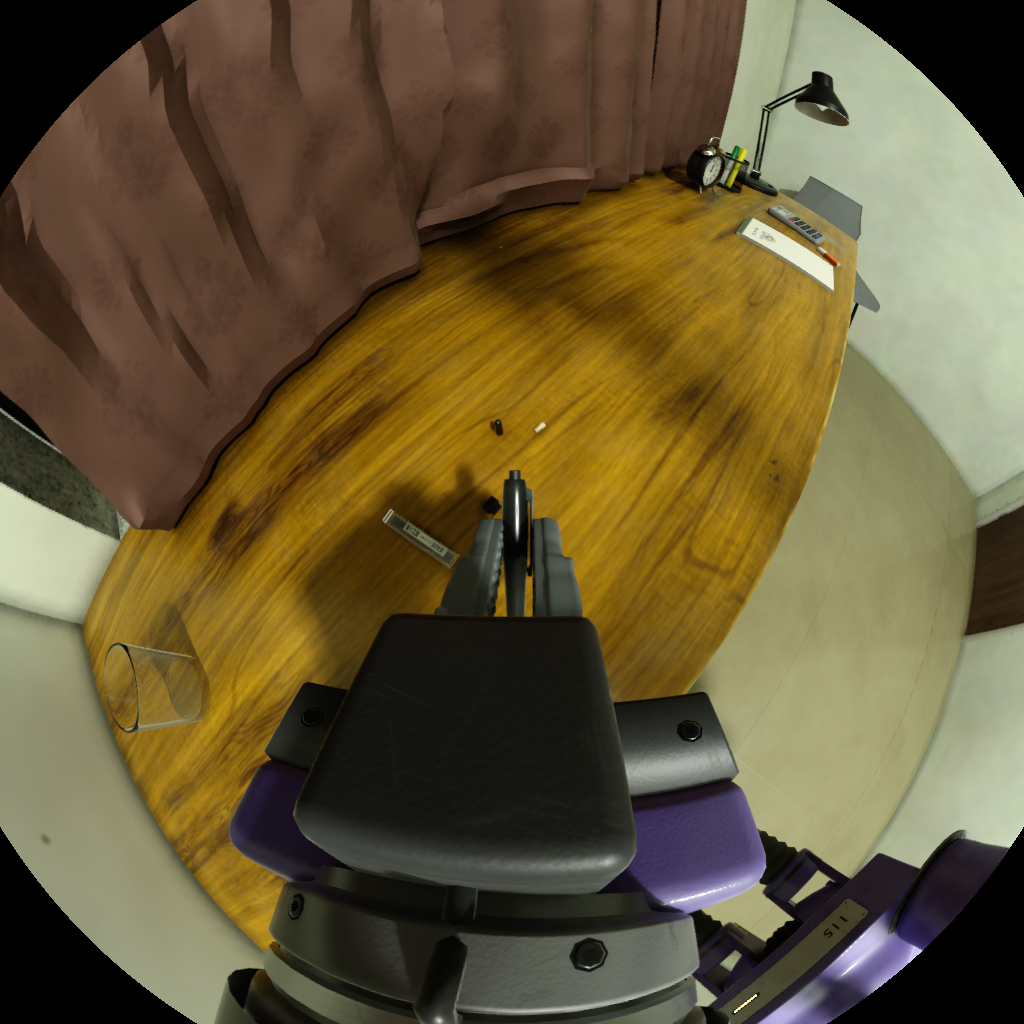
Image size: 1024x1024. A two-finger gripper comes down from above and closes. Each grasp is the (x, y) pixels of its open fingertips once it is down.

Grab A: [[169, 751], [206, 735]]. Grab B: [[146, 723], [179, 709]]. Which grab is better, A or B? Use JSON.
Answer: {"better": "B", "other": "misses"}

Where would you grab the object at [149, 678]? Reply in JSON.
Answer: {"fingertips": [[152, 638], [168, 736]]}

